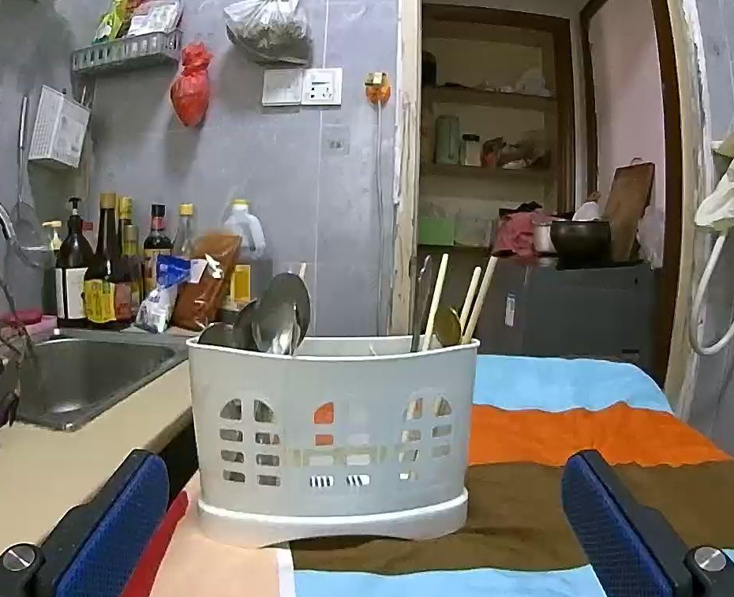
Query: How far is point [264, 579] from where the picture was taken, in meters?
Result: Around 0.240 m.
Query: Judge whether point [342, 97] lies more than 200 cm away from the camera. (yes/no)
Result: No
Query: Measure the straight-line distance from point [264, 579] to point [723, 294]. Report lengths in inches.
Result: It comes to 46.7 in.
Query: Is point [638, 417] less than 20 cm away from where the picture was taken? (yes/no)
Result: No
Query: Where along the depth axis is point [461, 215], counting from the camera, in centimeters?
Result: Looks like 230.3 cm.
